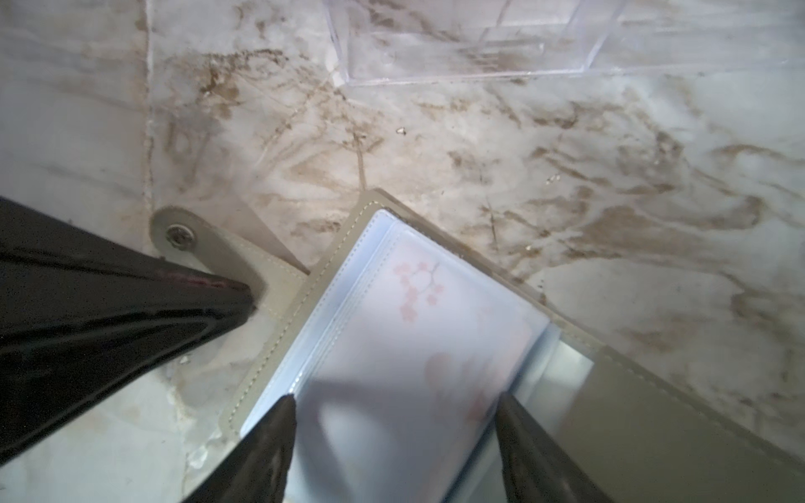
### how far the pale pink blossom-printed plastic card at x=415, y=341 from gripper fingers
That's about 0.022 m.

